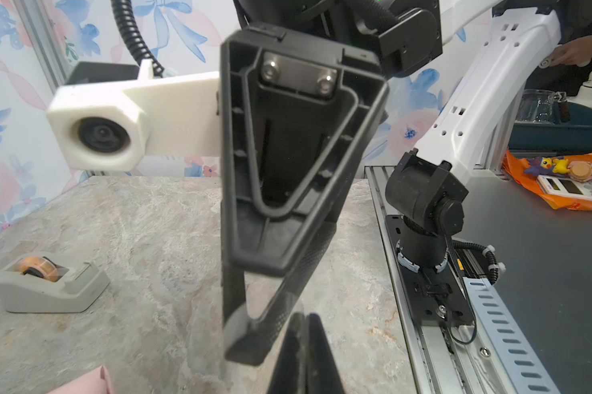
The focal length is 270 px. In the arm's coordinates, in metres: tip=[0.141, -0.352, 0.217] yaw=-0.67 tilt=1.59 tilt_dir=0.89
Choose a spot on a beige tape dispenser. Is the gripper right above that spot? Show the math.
Beige tape dispenser: pixel (49, 287)
Where the gripper would land: (305, 328)
Offset right in the image ≈ -0.340 m
Offset up in the image ≈ 0.195 m
Image right, in the arm's axes = (cos(yaw), sin(yaw)) = (cos(-0.67), sin(-0.67)) = (0.784, -0.621)
Image up, in the arm's axes = (-sin(yaw), cos(yaw)) = (0.621, 0.784)
Move = offset right × image right + offset up × image up = -0.340 × (0.784, -0.621) + 0.195 × (0.621, 0.784) = (-0.145, 0.364) m
New position = tip + move = (0.141, -0.352) + (-0.145, 0.364) = (-0.004, 0.012) m
Distance to move = √((-0.145)² + 0.364²) = 0.392 m
Lined up (within 0.02 m)? 0.392 ≥ 0.02, so no
